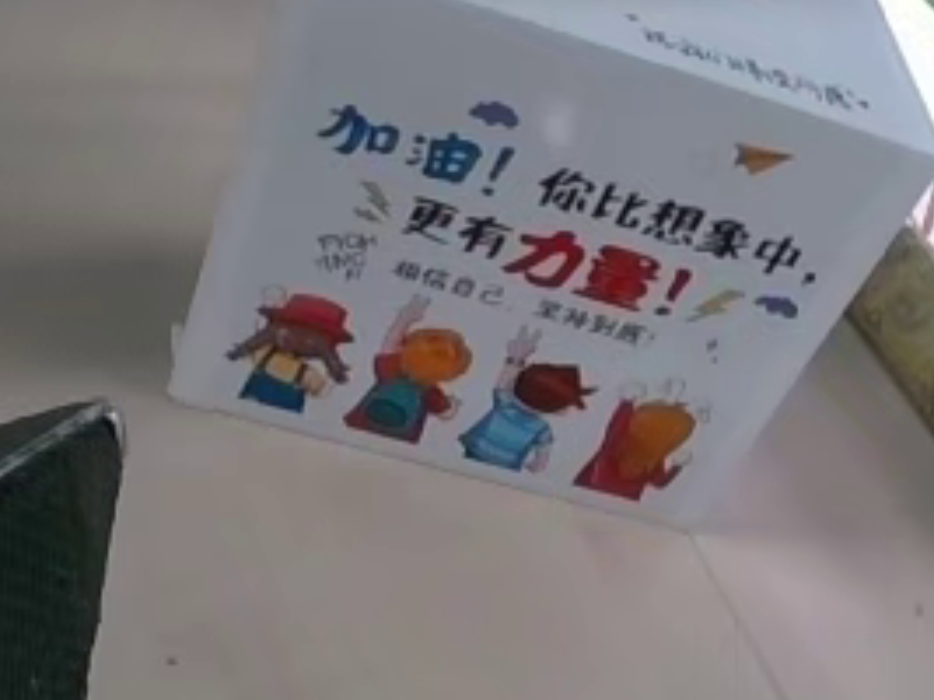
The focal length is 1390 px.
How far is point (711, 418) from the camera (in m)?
0.39
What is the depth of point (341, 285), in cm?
36.8
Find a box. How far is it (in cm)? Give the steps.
Location: (564, 194)
Opposite edges: (263, 92), (867, 269)
Span in pixels = √((867 - 263)² + (269 - 92)²) = 629 px
Real span ≈ 15.7 cm
Depth = focal length × real span / span in pixels = 1390 × 15.7 / 629 = 34.7 cm
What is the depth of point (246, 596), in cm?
35.5
